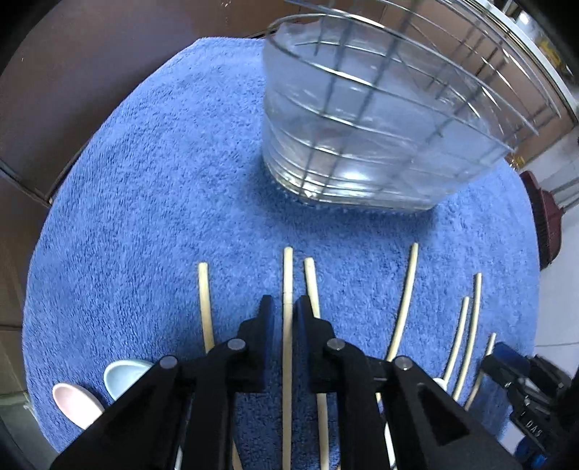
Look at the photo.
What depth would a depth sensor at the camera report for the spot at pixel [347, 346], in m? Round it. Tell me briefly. The spot at pixel [347, 346] sits about 0.08 m away.
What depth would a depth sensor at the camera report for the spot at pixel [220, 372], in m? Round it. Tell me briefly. The spot at pixel [220, 372] sits about 0.06 m away.
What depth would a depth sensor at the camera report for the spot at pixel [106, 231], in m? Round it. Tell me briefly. The spot at pixel [106, 231] sits about 0.11 m away.
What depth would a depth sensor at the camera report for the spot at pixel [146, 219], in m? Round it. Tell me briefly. The spot at pixel [146, 219] sits about 0.12 m away.
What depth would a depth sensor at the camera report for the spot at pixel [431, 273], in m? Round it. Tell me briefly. The spot at pixel [431, 273] sits about 0.13 m away.
